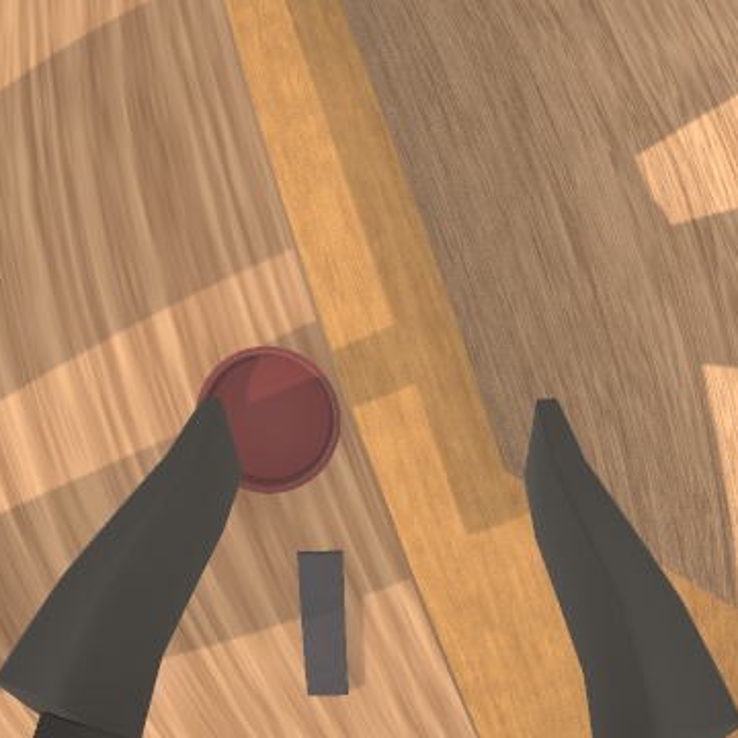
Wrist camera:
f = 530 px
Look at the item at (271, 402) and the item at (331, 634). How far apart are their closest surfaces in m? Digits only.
0.028
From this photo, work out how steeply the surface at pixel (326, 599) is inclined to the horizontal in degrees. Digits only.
0
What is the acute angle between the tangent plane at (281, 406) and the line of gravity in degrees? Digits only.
90
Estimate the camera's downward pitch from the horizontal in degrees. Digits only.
85
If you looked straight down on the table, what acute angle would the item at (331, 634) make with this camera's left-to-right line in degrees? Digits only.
90
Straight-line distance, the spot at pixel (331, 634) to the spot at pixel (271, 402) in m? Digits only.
0.100
